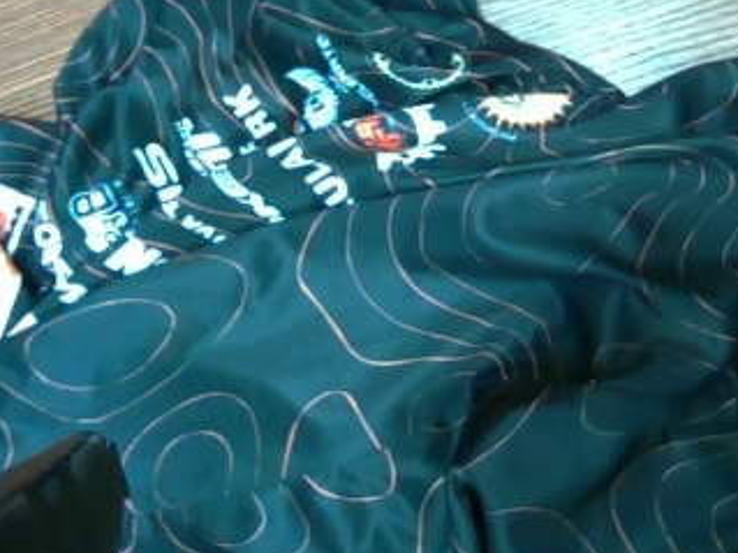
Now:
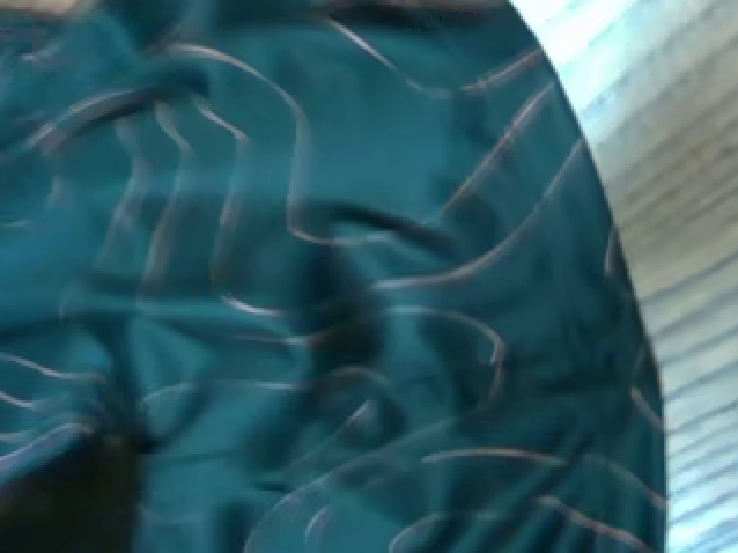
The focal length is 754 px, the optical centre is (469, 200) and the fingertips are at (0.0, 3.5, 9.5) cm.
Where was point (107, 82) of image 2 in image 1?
[661, 138]
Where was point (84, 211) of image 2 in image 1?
[609, 210]
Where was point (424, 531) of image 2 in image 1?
out of view
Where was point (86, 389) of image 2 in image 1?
[540, 329]
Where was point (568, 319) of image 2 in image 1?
out of view
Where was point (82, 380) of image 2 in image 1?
[540, 322]
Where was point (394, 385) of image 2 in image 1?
out of view
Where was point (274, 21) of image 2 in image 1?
out of view
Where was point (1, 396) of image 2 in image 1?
[471, 316]
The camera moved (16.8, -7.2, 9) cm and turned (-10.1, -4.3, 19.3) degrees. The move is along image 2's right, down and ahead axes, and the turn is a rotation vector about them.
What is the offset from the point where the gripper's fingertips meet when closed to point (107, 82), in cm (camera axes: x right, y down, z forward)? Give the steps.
Same point in image 1: (661, 138)
Lens distortion: small
Without the rotation = (661, 138) rotated by (10.1, 4.3, -19.3) degrees = (674, -74)
Parallax in x = 674 − 107 = 567 px
Pixels from centre = 674 − 469 = 205 px
Depth = (focal length × move right − pixels from centre × move ahead) / parallax = (754 × 16.8 − 205 × 9) / 567 = (12667.2 − 1845) / 567 = 10822.2 / 567 = 19.1 cm
Right of the camera = (x − centre x) × depth / focal length = (107 − 469) × 19.1 / 754 = -9.2 cm
Down from the camera = (y − centre y) × depth / focal length = (82 − 200) × 19.1 / 754 = -3.0 cm
Offset = (right, down, depth) − fingertips = (-9.2, -3.0, 19.1) − (0.0, 3.5, 9.5) = (-9.2, -6.5, 9.6) cm
Would closing now pinch that exact spot? no
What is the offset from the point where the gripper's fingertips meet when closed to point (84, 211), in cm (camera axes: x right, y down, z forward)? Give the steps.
Same point in image 1: (609, 210)
Lens distortion: small
Without the rotation = (609, 210) rotated by (10.1, 4.3, -19.3) degrees = (643, 19)
Parallax in x = 643 − 84 = 559 px
Pixels from centre = 643 − 469 = 174 px
Depth = (focal length × move right − pixels from centre × move ahead) / parallax = (754 × 16.8 − 174 × 9) / 559 = (12667.2 − 1566) / 559 = 11101.2 / 559 = 19.9 cm
Right of the camera = (x − centre x) × depth / focal length = (84 − 469) × 19.9 / 754 = -10.2 cm
Down from the camera = (y − centre y) × depth / focal length = (211 − 200) × 19.9 / 754 = 0.3 cm
Offset = (right, down, depth) − fingertips = (-10.2, 0.3, 19.9) − (0.0, 3.5, 9.5) = (-10.2, -3.2, 10.4) cm
Would closing now pinch that exact spot? no
